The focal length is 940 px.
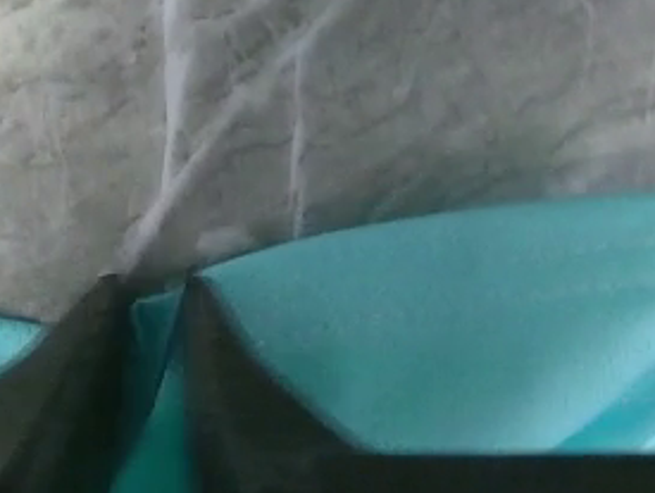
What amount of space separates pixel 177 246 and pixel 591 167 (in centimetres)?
7.1

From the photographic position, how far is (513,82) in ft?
0.507

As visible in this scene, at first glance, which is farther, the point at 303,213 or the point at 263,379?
the point at 303,213

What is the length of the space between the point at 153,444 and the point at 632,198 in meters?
0.085

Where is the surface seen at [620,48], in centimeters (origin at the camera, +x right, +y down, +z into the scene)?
(4.7, -3.2, 15.8)

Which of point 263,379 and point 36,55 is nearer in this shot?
point 263,379

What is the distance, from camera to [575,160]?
0.535 ft

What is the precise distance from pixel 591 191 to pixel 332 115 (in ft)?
0.159

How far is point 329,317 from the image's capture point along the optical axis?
0.155 meters

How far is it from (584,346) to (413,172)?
39 mm

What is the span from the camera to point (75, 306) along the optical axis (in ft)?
0.435

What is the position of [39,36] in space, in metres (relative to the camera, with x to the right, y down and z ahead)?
(-0.042, -0.030, 0.131)

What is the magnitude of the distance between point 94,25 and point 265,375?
0.061 meters

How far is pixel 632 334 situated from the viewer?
0.528 ft

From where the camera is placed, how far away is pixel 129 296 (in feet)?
0.487

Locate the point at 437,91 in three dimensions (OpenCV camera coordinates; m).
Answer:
(0.017, -0.025, 0.151)

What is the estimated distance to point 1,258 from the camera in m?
0.141

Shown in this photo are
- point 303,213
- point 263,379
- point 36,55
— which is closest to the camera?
point 263,379

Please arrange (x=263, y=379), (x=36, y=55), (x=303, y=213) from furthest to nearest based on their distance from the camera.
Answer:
1. (x=303, y=213)
2. (x=36, y=55)
3. (x=263, y=379)

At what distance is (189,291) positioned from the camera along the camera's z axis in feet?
0.466

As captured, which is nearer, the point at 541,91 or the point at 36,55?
the point at 36,55

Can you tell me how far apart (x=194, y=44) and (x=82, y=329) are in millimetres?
46

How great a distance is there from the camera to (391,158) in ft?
0.504
